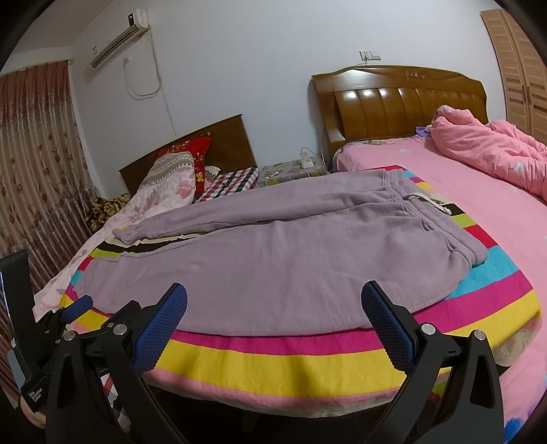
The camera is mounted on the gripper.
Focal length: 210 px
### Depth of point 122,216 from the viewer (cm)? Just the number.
132.5

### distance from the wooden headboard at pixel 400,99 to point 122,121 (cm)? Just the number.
251.6

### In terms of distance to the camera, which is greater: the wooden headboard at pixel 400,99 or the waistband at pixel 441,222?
wooden headboard

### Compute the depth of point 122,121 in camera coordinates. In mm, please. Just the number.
1562

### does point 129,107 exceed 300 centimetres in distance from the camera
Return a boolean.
false

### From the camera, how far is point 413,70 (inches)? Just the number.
41.0

